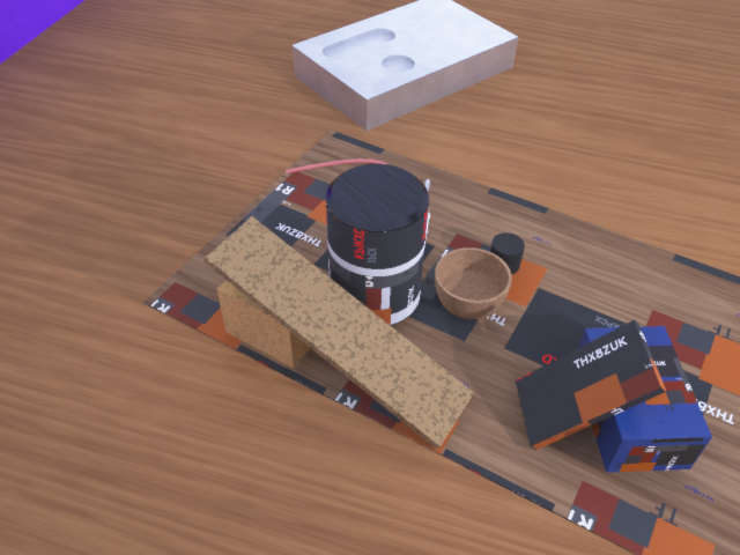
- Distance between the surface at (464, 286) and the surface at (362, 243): 12.9 centimeters
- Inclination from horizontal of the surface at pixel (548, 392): 43°
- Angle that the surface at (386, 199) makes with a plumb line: 90°
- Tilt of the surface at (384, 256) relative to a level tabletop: 90°
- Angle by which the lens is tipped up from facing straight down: 44°
